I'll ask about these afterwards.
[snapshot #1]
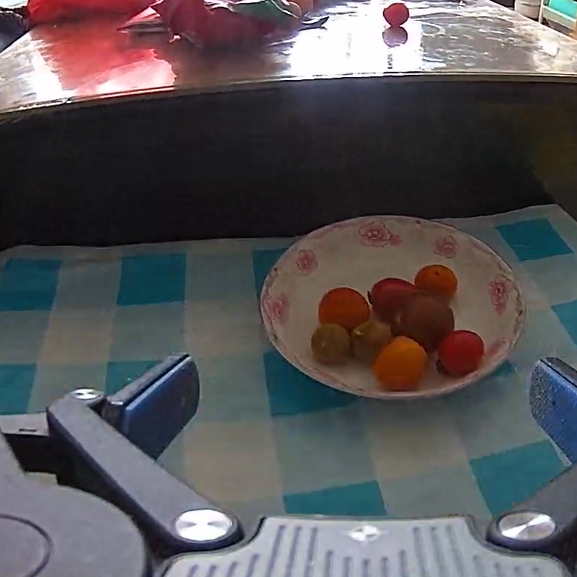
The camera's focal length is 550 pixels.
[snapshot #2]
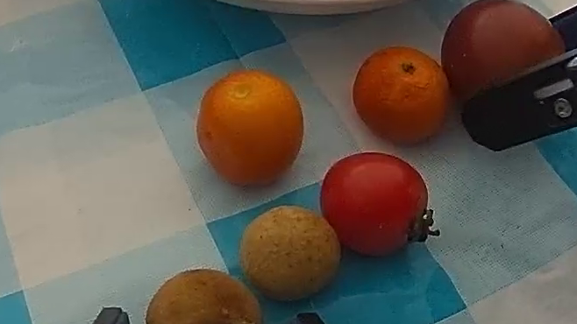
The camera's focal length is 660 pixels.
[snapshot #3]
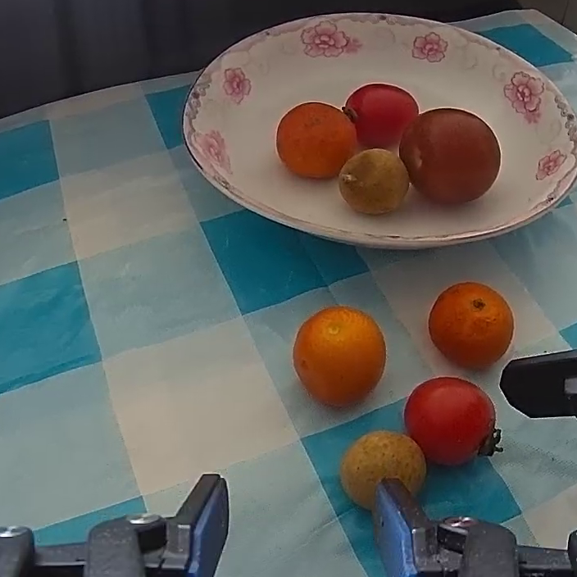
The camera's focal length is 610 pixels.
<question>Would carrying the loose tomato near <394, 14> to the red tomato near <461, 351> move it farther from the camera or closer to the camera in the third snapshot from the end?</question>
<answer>closer</answer>
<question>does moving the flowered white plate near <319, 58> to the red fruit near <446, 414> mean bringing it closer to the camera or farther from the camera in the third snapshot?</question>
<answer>closer</answer>
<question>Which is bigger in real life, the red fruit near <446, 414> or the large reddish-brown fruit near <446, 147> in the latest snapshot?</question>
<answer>the large reddish-brown fruit</answer>
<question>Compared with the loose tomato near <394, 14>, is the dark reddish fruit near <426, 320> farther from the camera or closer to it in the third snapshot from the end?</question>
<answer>closer</answer>
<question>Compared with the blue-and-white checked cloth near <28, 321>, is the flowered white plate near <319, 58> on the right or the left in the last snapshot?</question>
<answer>right</answer>
